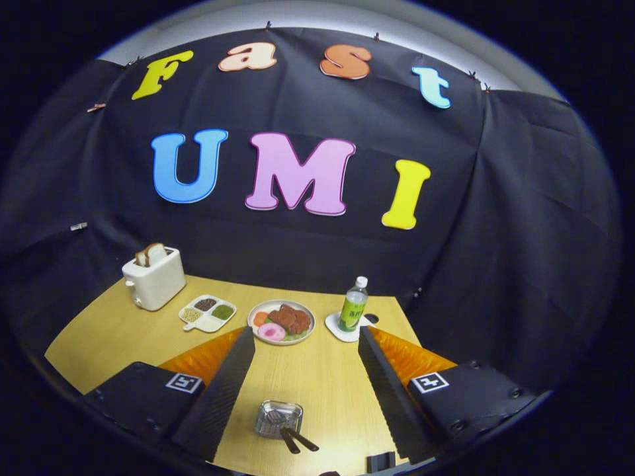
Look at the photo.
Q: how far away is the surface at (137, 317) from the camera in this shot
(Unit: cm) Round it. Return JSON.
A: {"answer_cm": 47}
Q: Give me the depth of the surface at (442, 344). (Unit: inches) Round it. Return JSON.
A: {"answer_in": 30}
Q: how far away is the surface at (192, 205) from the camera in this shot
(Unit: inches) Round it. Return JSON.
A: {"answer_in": 26}
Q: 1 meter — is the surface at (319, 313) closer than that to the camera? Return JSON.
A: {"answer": true}
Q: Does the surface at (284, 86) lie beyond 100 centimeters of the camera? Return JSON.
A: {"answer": false}
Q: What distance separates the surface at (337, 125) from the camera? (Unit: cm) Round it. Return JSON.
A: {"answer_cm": 59}
